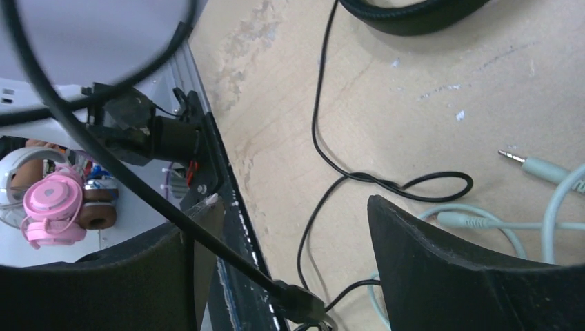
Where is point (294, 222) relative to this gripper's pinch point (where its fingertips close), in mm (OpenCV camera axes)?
(-2, 37, 150)

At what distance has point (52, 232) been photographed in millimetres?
622

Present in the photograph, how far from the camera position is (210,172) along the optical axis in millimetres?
411

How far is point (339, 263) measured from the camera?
0.834 feet

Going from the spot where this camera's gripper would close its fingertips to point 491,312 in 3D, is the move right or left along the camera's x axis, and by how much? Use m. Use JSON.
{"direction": "right", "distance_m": 0.039}

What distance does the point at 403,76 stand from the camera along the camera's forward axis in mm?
236

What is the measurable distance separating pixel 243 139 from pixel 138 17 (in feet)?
1.263

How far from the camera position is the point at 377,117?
0.248 meters

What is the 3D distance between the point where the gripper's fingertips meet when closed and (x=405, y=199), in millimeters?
107

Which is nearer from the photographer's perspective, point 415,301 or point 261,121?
point 415,301

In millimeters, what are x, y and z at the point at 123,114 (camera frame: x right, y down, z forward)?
(-209, -67, 354)

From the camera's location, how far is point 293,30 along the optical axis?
13.53 inches

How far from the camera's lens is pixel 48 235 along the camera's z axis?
618 millimetres

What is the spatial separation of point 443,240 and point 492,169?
0.408 feet

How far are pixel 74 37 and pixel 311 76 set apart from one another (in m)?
0.512

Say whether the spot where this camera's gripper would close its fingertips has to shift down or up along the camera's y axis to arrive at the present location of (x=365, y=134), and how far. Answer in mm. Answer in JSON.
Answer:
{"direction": "up", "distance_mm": 46}

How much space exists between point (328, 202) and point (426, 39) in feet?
0.505

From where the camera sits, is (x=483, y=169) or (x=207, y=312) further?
(x=207, y=312)

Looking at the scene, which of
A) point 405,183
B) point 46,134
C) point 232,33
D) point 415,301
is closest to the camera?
point 415,301

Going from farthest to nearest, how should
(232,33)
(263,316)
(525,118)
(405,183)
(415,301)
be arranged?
(232,33)
(263,316)
(405,183)
(525,118)
(415,301)

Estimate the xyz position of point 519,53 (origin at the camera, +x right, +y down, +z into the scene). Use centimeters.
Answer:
(13.6, -7.2, 18.1)

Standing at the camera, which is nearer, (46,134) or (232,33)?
(46,134)

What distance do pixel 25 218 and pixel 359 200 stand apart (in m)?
0.744

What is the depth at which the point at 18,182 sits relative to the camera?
645 mm

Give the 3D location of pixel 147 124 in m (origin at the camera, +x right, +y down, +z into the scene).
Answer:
(-0.193, -0.059, 0.382)

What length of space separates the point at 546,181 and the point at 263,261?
0.840 feet

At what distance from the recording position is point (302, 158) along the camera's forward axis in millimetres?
304
